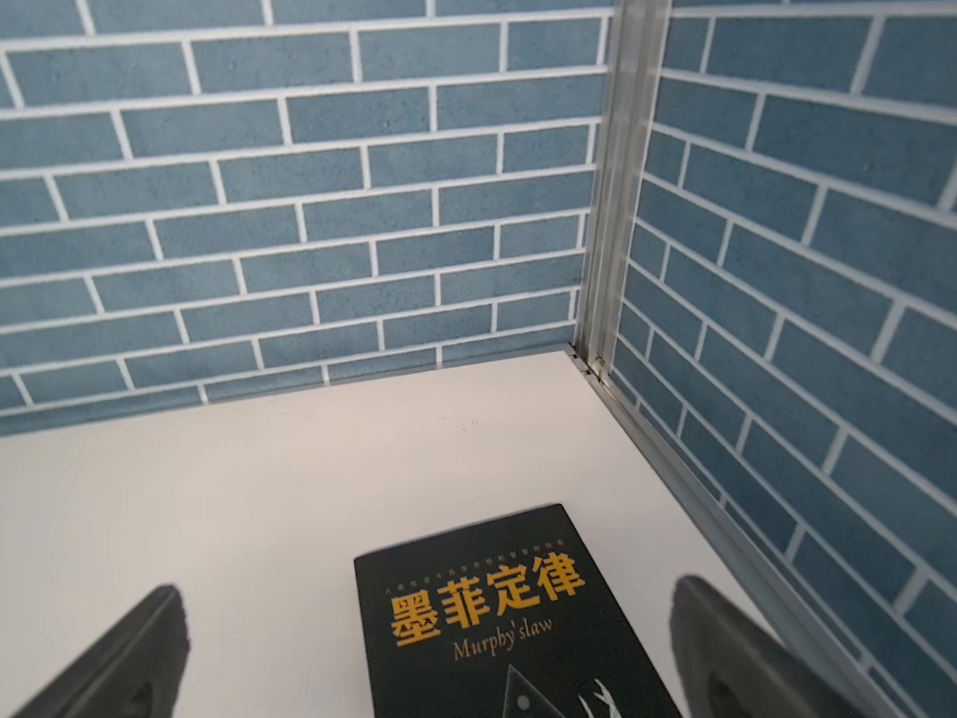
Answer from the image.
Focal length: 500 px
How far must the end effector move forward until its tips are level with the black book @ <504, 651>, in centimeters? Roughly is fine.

~11 cm

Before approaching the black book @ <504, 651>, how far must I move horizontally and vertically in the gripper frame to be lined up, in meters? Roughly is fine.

Right 0.05 m; down 0.19 m

